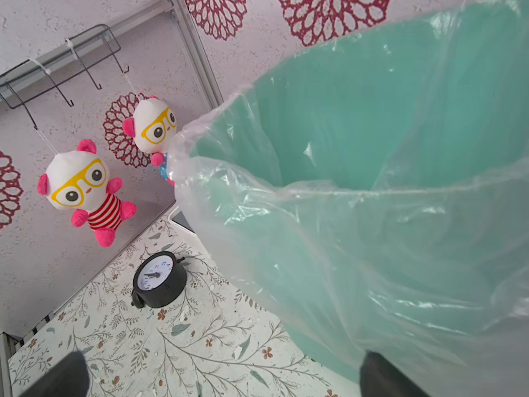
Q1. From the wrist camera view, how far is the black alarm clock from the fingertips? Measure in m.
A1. The black alarm clock lies roughly 0.405 m from the fingertips.

